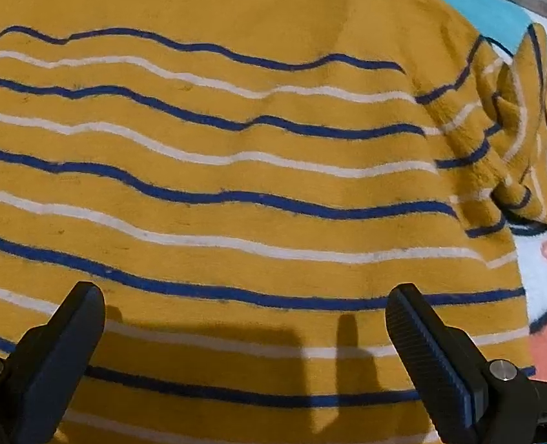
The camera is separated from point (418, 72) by 213 mm.
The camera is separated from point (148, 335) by 147 mm.
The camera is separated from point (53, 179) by 159 mm.
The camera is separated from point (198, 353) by 148 mm.
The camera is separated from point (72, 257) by 151 mm.
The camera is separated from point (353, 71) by 196 mm.
